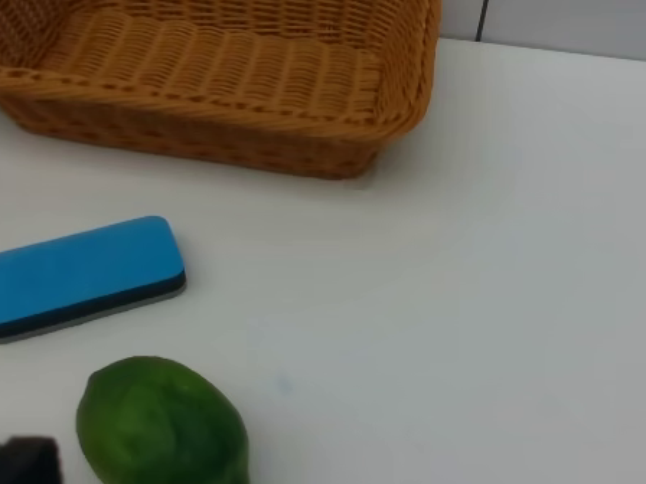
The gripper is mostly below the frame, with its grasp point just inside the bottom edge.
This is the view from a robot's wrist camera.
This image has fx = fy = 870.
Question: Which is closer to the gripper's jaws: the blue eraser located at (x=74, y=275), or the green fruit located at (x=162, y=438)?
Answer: The green fruit.

